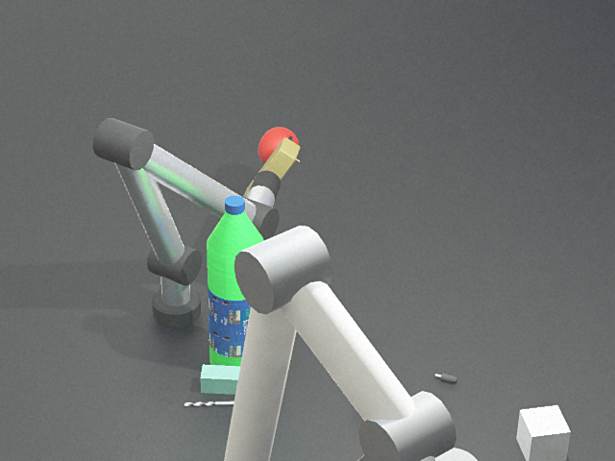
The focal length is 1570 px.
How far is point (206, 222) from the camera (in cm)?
285.0
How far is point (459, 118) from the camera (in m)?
3.160
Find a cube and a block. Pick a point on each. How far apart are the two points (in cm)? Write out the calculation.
Cube: pixel (543, 434), depth: about 231.7 cm
Block: pixel (219, 378), depth: about 245.1 cm
Offset across the image: about 49.2 cm
Depth offset = 245.1 - 231.7 = 13.4 cm
Distance = sqrt(offset across the image^2 + depth offset^2) = sqrt(49.2^2 + 13.4^2) = 51.0 cm
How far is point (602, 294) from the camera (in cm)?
269.4
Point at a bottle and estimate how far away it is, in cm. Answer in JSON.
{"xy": [224, 284], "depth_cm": 239.9}
